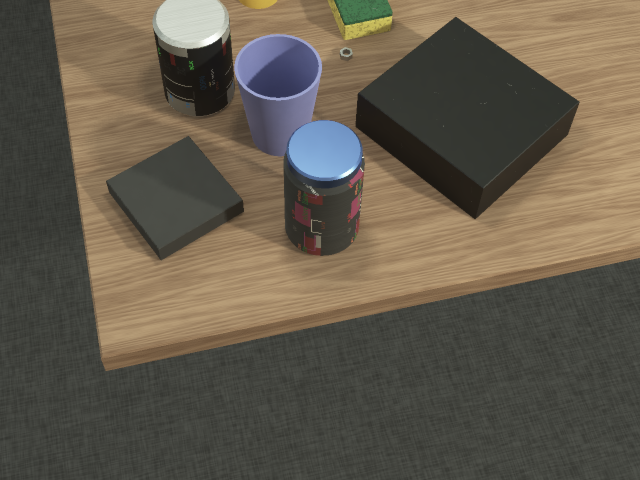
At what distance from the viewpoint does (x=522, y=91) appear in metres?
0.999

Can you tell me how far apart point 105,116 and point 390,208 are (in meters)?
0.312

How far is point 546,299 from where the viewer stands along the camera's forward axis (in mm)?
1871

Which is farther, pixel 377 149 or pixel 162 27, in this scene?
pixel 377 149

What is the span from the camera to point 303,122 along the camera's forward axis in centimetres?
97.8

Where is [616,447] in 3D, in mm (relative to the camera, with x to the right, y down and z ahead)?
(508, 355, 1720)

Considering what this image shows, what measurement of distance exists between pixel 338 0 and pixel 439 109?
0.199 meters

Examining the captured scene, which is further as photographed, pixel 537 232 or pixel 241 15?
pixel 241 15

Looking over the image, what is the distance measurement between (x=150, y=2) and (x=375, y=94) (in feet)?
1.007

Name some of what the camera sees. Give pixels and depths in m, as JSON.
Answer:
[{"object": "box", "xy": [175, 197], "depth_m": 0.964}, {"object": "jar", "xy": [323, 187], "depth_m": 0.860}]

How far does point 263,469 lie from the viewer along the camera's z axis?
5.539 feet

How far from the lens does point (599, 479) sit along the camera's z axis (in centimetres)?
168.9

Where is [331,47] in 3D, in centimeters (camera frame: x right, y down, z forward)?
(1.3, -21.1, 109.8)

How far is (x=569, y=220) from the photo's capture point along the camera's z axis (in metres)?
0.983

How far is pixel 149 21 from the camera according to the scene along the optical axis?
3.656 ft

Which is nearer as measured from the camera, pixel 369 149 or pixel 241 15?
pixel 369 149

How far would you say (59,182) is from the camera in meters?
1.993

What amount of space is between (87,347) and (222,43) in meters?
0.971
